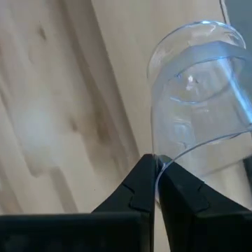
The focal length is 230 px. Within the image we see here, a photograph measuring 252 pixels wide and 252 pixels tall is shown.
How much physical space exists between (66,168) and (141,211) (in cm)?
32.0

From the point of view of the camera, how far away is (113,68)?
0.324m

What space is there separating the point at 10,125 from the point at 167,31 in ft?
0.888

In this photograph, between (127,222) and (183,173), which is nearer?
(127,222)

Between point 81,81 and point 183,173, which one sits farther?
point 81,81

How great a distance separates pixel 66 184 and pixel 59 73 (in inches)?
6.72

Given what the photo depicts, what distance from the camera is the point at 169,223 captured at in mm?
83

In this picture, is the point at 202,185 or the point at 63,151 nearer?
the point at 202,185

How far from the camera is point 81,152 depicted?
363 millimetres

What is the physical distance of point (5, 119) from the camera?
33.8cm

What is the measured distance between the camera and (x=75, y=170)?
0.363 metres

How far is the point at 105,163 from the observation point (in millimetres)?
372

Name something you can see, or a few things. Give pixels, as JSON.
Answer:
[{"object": "clear cup", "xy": [234, 115]}]

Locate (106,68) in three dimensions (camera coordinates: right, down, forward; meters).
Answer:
(-0.030, -0.091, 0.363)

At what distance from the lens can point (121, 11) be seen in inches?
12.58

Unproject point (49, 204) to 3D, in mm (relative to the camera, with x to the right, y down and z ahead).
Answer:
(-117, 122, 358)

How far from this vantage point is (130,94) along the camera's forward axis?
1.094 ft

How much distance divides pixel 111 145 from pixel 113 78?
110 mm
